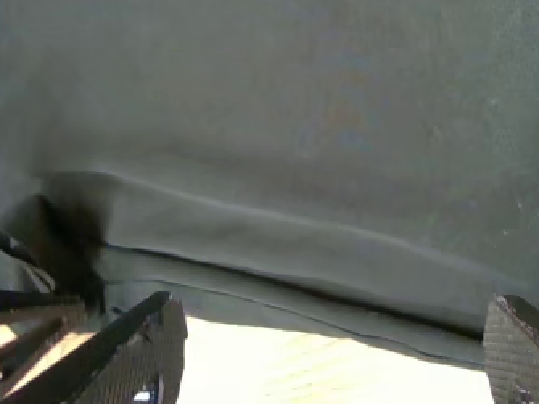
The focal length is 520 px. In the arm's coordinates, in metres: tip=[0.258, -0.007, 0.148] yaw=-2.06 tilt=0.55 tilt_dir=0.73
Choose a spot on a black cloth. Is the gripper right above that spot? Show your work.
Black cloth: at (285, 105)
Spot straight below the gripper: (514, 133)
Error right in the image ≈ -0.123 m
Error up in the image ≈ 0.000 m
Image right, in the arm's axes = (cos(yaw), sin(yaw)) = (cos(-2.06), sin(-2.06)) = (-0.470, -0.883)
Image up, in the arm's axes = (-sin(yaw), cos(yaw)) = (0.883, -0.470)
Move = error right × image right + error up × image up = -0.123 × (-0.470, -0.883) + 0.000 × (0.883, -0.470) = (0.058, 0.109) m
Target = tip + move = (0.258, -0.007) + (0.058, 0.109) = (0.316, 0.102) m
Distance to move = √(0.058² + 0.109²) = 0.123 m
Lined up (within 0.02 m)? 0.123 ≥ 0.02, so no
